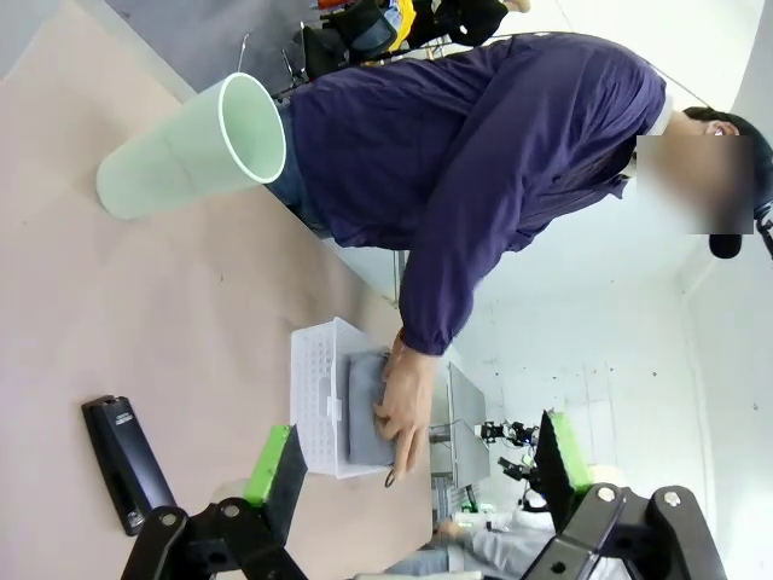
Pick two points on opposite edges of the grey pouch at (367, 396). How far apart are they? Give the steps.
Actual span ~ 19.0 cm
Edge pixels: (365, 351), (372, 464)
Span in the image = sqrt((372 - 365)**2 + (464 - 351)**2) = 113 px
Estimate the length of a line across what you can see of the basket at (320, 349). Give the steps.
Actual span ~ 20.7 cm
Edge pixels: (330, 322), (341, 477)
Span in the image = sqrt((341 - 330)**2 + (477 - 322)**2) = 155 px
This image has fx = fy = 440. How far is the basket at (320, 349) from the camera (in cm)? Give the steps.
Depth = focal length * actual span / span in the image = 440 * 20.7 / 155 = 58.8 cm
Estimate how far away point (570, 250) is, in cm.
308.3
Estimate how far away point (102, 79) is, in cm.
32.3
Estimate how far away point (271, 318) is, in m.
0.567
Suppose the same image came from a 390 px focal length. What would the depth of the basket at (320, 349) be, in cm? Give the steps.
Depth = focal length * actual span / span in the image = 390 * 20.7 / 155 = 52.1 cm
